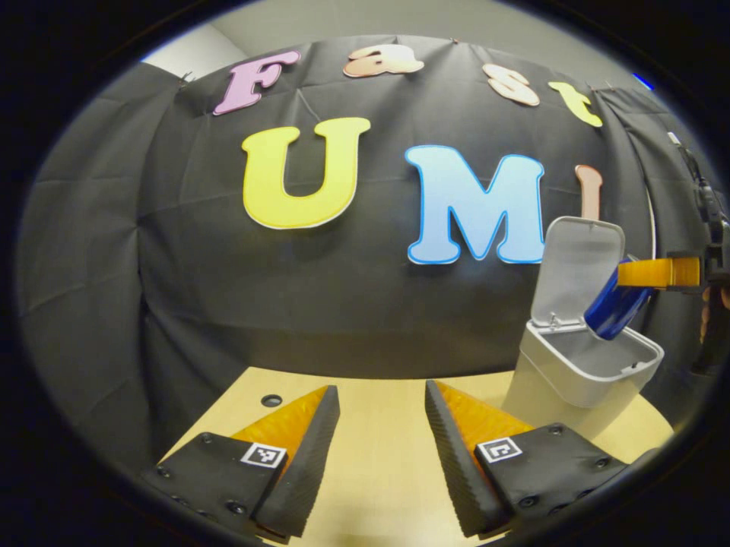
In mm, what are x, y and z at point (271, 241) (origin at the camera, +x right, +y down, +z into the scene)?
(-236, -94, 579)

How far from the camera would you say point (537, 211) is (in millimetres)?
482

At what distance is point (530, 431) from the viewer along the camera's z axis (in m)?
0.058

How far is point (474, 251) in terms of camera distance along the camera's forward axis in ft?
1.721

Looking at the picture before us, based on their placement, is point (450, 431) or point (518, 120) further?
point (518, 120)

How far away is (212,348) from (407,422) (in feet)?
2.182

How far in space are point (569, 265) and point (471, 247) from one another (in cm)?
24.1

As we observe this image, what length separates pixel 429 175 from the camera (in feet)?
1.683

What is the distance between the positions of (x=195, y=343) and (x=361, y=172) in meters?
0.824

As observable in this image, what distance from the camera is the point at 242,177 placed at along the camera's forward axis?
0.558 meters

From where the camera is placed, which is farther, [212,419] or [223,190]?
[223,190]

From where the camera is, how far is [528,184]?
0.476 m

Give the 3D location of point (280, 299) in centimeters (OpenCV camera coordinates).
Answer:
(-22.2, 7.6, 60.5)

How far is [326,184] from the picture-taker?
533mm

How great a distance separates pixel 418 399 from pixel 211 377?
2.445 feet

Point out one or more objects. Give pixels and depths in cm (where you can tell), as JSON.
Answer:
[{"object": "wooden desktop", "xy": [376, 425], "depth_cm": 45.0}, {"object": "white garbage bin", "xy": [578, 372]}, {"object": "pop can", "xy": [616, 307]}]

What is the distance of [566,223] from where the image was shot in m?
0.300

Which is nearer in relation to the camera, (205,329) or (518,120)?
(518,120)
